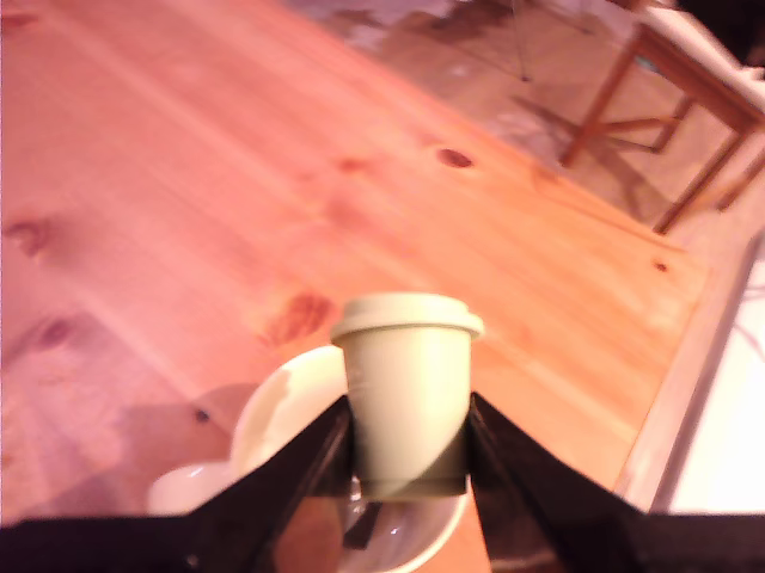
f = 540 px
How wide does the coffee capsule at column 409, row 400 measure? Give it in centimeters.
approx. 2.7 cm

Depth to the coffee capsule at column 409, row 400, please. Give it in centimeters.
approx. 11.3 cm

